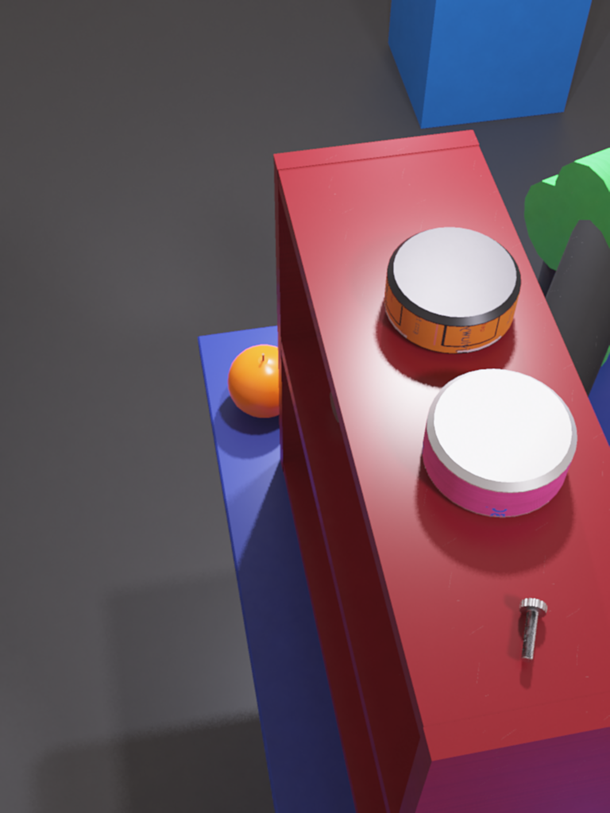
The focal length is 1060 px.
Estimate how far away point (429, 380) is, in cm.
66.1
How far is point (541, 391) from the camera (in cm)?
61.3
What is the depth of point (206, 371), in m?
1.183
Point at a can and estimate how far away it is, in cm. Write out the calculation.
Location: (451, 290)
Edge pixels: (386, 278), (516, 302)
Size in pixels = sqrt((516 - 386)^2 + (302 - 278)^2) = 132 px
Actual size: about 8.2 cm
Distance = focal length * actual size / size in pixels = 1060 * 8.2 / 132 = 65.8 cm
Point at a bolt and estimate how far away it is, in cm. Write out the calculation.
Location: (532, 615)
Edge pixels: (533, 599), (533, 652)
Size in pixels = 652 - 599 = 53 px
Actual size: about 2.7 cm
Distance = focal length * actual size / size in pixels = 1060 * 2.7 / 53 = 54.0 cm
